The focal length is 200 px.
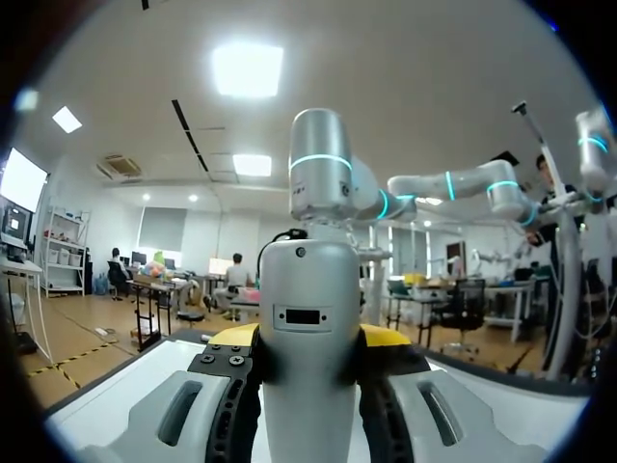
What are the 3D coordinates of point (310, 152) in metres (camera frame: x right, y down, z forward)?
(-0.003, -0.124, 0.277)

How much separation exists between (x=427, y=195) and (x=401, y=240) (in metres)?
4.442

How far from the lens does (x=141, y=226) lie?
3.860 metres

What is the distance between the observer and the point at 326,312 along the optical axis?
78mm

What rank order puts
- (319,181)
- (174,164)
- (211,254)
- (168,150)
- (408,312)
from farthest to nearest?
1. (211,254)
2. (408,312)
3. (174,164)
4. (168,150)
5. (319,181)

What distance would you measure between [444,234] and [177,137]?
613.6 centimetres

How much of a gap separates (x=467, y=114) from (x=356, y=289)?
8.775 feet

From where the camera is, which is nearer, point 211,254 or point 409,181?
point 409,181

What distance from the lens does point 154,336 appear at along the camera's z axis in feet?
5.104

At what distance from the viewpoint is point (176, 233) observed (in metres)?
4.116

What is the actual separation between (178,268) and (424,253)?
5.921 m

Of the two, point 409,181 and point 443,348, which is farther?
point 443,348

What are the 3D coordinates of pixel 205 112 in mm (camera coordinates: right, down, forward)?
(-1240, -1457, 1787)

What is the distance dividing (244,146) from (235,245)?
247.3 centimetres

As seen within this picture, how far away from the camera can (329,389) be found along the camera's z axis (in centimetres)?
7.2

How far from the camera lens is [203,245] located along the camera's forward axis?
4225 millimetres

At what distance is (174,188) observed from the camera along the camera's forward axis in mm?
3462

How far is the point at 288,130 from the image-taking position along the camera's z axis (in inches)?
89.97

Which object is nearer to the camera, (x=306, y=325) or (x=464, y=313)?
(x=306, y=325)

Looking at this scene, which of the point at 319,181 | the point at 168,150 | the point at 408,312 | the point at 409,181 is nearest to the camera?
the point at 319,181

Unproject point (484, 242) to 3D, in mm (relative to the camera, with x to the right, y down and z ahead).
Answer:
(4060, 95, 3597)

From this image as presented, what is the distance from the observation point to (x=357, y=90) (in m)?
1.599

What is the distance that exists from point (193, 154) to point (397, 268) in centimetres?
479.4
